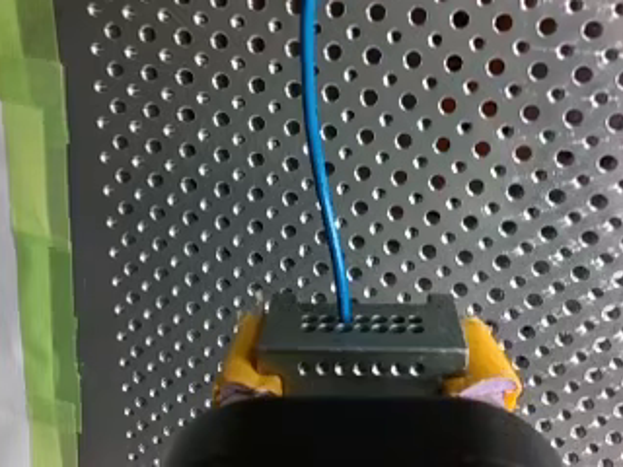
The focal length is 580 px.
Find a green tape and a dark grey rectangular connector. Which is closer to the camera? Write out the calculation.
Green tape: at (12, 22), depth ≈ 32.1 cm
Dark grey rectangular connector: at (388, 355), depth ≈ 11.2 cm
Depths: 11.2 < 32.1
Closer: dark grey rectangular connector
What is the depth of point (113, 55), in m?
0.316
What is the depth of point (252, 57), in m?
0.302
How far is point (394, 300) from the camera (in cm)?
33.9
